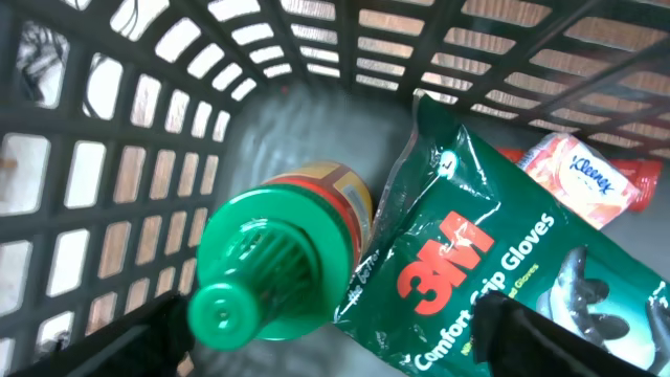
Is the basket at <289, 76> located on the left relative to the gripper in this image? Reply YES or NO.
YES
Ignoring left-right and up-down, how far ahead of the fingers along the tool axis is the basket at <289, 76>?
6 in
